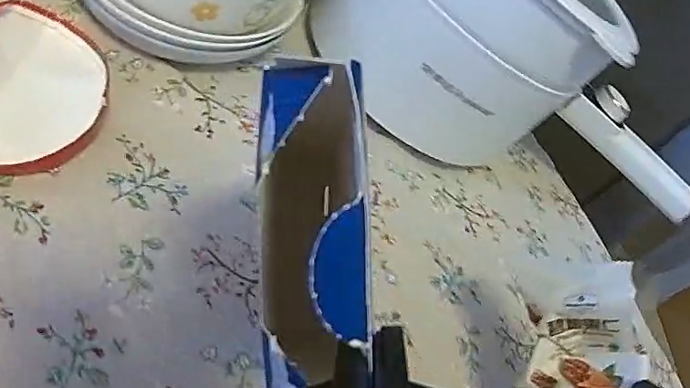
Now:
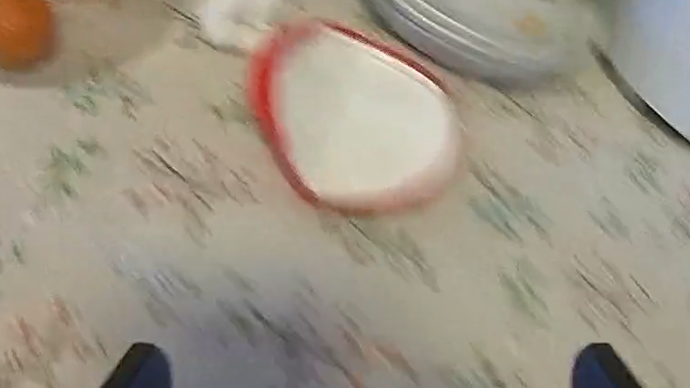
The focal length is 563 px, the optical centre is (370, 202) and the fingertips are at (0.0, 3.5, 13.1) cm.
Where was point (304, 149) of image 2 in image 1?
out of view
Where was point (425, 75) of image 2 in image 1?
[99, 54]
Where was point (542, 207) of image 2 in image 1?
[183, 182]
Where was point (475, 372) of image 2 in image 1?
[72, 329]
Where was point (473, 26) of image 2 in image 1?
[147, 10]
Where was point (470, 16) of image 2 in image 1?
[145, 0]
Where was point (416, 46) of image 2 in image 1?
[105, 25]
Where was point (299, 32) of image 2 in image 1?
out of view
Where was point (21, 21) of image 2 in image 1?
out of view
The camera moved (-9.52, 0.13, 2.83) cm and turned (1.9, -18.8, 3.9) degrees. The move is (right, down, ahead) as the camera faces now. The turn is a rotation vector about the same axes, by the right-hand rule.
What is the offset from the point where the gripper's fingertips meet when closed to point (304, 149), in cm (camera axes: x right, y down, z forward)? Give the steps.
Match in image 1: out of view, so can't triangulate
Depth ~ 27.1 cm
Right of the camera = (x - centre x) * depth / focal length = (304 - 370) * 27.1 / 563 = -3.2 cm
Down from the camera = (y - centre y) * depth / focal length = (149 - 202) * 27.1 / 563 = -2.6 cm
From the fingertips = (right, down, depth) - fingertips = (-3.2, -2.6, 27.1) - (0.0, 3.5, 13.1) = (-3.2, -6.1, 14.0) cm
Between the fingers? no
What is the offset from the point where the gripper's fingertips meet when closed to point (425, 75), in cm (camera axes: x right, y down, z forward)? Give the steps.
Match in image 1: (99, 54)
Lens distortion: too large to triangulate
Depth ~ 33.0 cm
Right of the camera ~ 3.3 cm
Down from the camera ~ -7.6 cm
From the fingertips = (right, down, depth) - fingertips = (3.3, -7.6, 33.0) - (0.0, 3.5, 13.1) = (3.3, -11.1, 19.9) cm
Between the fingers? no
